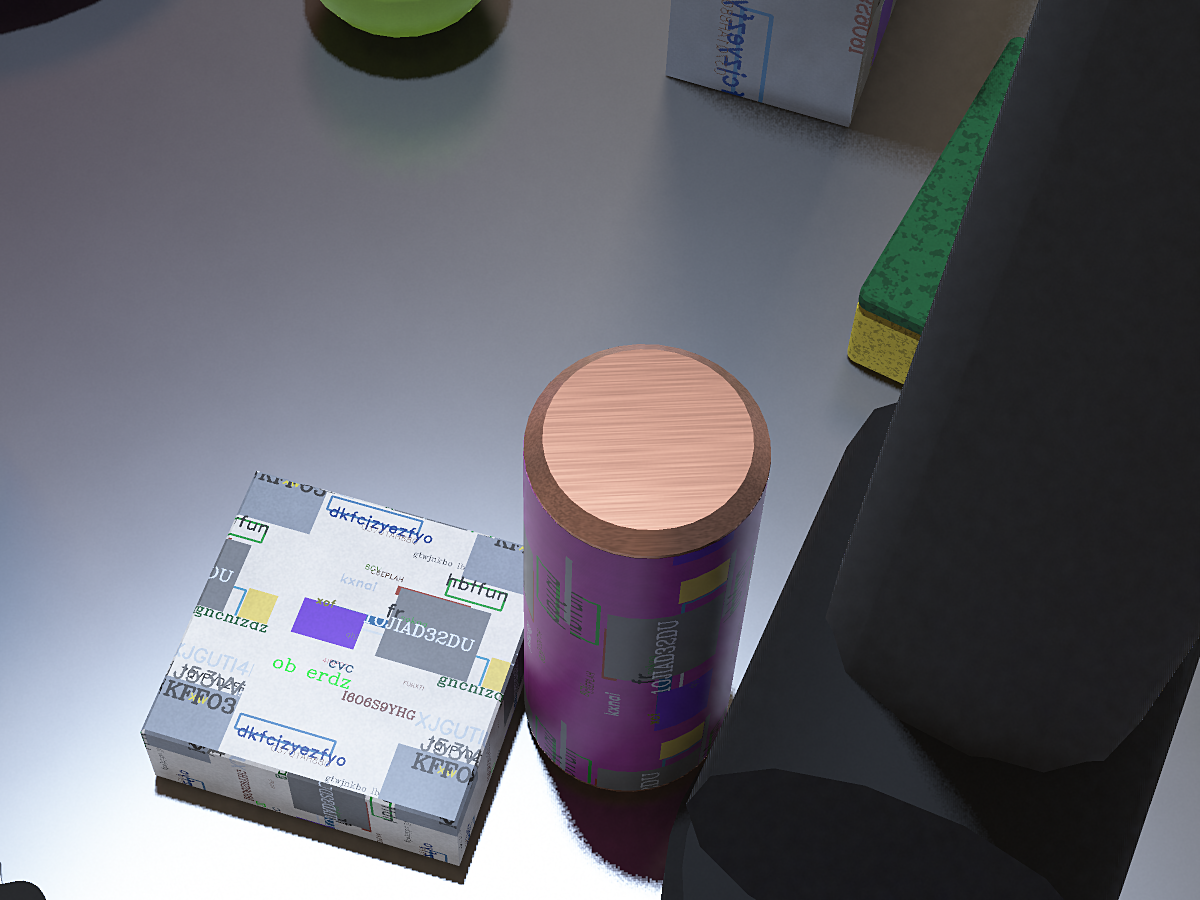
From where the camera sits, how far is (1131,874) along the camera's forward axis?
0.581 m

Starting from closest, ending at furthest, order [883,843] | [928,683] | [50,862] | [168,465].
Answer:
1. [928,683]
2. [883,843]
3. [50,862]
4. [168,465]

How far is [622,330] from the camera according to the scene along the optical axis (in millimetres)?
663

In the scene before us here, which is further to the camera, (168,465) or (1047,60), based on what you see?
(168,465)

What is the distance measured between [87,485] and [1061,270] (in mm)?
395

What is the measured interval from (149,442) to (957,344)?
14.09 inches

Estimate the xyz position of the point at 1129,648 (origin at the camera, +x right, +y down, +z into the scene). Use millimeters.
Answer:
(84, 31, 363)

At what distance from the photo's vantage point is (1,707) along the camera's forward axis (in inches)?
23.49

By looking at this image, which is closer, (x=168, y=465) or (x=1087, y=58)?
(x=1087, y=58)

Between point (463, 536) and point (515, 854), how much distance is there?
0.082m

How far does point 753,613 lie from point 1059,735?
228 millimetres

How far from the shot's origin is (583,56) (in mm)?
715

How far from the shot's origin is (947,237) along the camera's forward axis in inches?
25.27

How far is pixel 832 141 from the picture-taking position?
2.299 feet

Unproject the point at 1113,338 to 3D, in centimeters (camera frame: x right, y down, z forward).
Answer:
(6.6, -1.4, 29.4)

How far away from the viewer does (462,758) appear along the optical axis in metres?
0.562

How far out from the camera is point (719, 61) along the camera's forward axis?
69.8 cm
